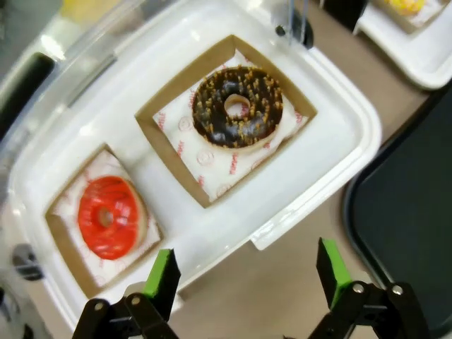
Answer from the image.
- Hooking the red-glazed donut at x=111, y=212 and towing it rightward across the picture would take it which way, toward the centre or away from the centre?
- toward the centre
- Trimming one side off the image so that the black tray at x=397, y=211 stays in, which side goes, the right or left?
- left
- Which way should the black tray at x=397, y=211 slide to get closer to the centre of the photo, right or left?
- left
- If the picture were rotated 90 degrees clockwise, would the chocolate-glazed donut at x=248, y=85 appear above or below the red-glazed donut at x=111, y=212?
- below
